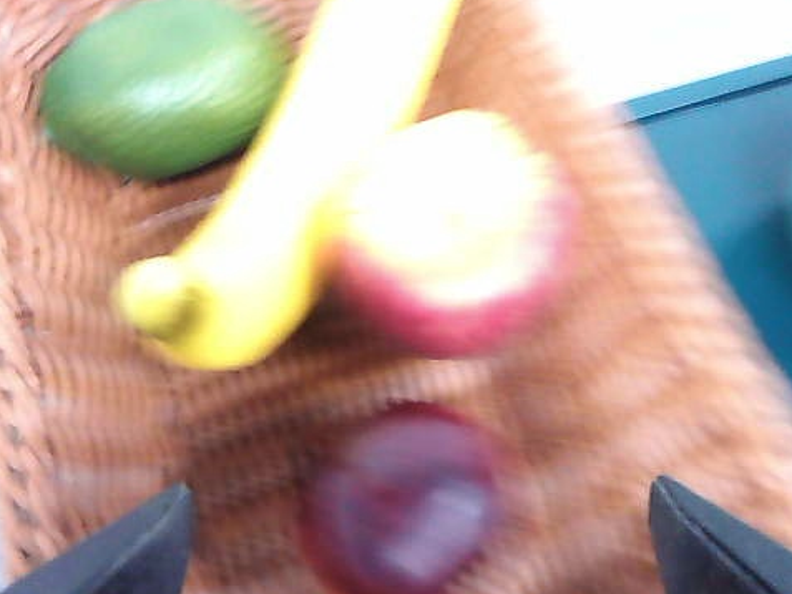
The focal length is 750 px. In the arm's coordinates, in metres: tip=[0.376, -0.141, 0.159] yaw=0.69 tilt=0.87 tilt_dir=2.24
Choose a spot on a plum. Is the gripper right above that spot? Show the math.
Plum: pixel (402, 506)
Spot straight below the gripper: (422, 582)
Gap right in the picture ≈ -0.005 m
Gap up in the picture ≈ 0.016 m
Picture right, in the arm's axes = (cos(yaw), sin(yaw)) = (cos(0.69), sin(0.69)) = (0.771, 0.637)
Picture up, in the arm's axes = (-sin(yaw), cos(yaw)) = (-0.637, 0.771)
Move = gap right × picture right + gap up × picture up = -0.005 × (0.771, 0.637) + 0.016 × (-0.637, 0.771) = (-0.014, 0.009) m
Goal = tip + move = (0.376, -0.141) + (-0.014, 0.009) = (0.362, -0.132) m
Length of the move = √((-0.014)² + 0.009²) = 0.017 m
Lined up (within 0.02 m)? 0.017 < 0.02, so yes
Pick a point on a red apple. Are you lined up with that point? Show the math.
Red apple: pixel (454, 238)
Spot straight below the gripper: (422, 582)
Gap right in the picture ≈ 0.008 m
Gap up in the picture ≈ 0.085 m
Picture right, in the arm's axes = (cos(yaw), sin(yaw)) = (cos(0.69), sin(0.69)) = (0.771, 0.637)
Picture up, in the arm's axes = (-sin(yaw), cos(yaw)) = (-0.637, 0.771)
Move = gap right × picture right + gap up × picture up = 0.008 × (0.771, 0.637) + 0.085 × (-0.637, 0.771) = (-0.048, 0.071) m
Goal = tip + move = (0.376, -0.141) + (-0.048, 0.071) = (0.328, -0.070) m
Length of the move = √((-0.048)² + 0.071²) = 0.086 m
Lined up (within 0.02 m)? 0.086 ≥ 0.02, so no
